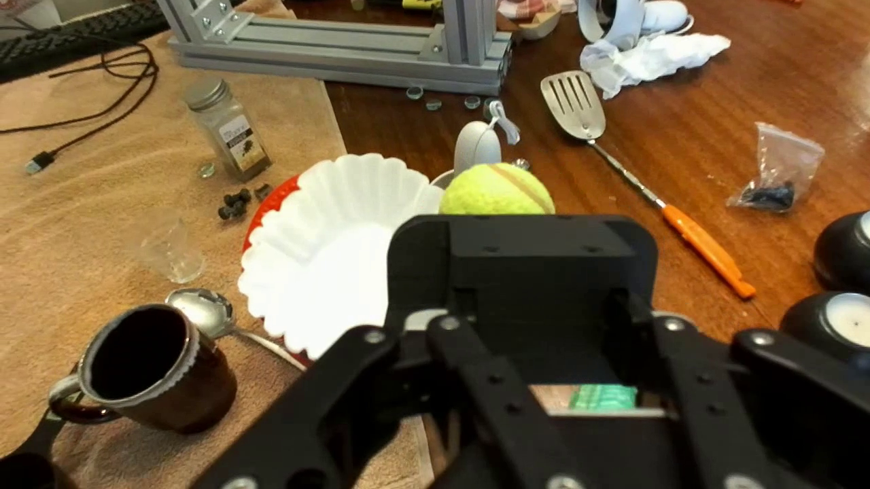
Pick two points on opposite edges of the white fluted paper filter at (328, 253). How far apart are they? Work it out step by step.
Physical span ≈ 14.9 cm
Opposite edges: (285, 343), (377, 154)
Apparent span = √((377 − 285)² + (343 − 154)²) = 210 px
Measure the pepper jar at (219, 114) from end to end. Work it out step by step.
Physical span ≈ 11.0 cm
Opposite edges: (199, 80), (256, 175)
Apparent span = √((256 − 199)² + (175 − 80)²) = 111 px
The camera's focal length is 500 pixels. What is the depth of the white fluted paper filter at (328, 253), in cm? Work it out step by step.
Depth = focal length × physical span / apparent span = 500 × 14.9 / 210 = 35.5 cm
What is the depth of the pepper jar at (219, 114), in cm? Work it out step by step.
Depth = focal length × physical span / apparent span = 500 × 11.0 / 111 = 49.5 cm
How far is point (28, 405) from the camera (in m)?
0.408
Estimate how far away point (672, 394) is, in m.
0.093
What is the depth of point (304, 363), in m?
0.396
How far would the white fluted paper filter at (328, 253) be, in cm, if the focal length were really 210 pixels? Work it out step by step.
Depth = focal length × physical span / apparent span = 210 × 14.9 / 210 = 14.9 cm
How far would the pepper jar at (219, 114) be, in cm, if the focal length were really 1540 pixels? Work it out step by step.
Depth = focal length × physical span / apparent span = 1540 × 11.0 / 111 = 152.6 cm
